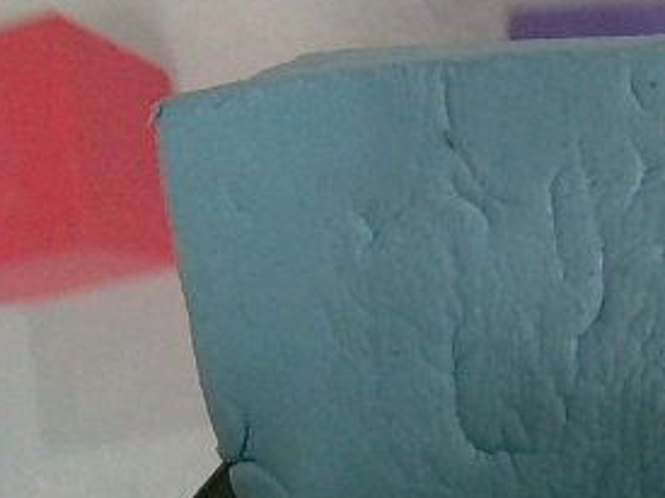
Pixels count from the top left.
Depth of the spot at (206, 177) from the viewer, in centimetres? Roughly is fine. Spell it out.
seven centimetres
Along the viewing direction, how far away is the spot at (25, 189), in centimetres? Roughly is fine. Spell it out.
twenty-four centimetres
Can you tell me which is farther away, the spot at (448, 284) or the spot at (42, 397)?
the spot at (42, 397)
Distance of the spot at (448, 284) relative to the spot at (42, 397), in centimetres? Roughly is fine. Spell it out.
twenty-five centimetres
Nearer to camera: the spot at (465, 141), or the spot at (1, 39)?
the spot at (465, 141)
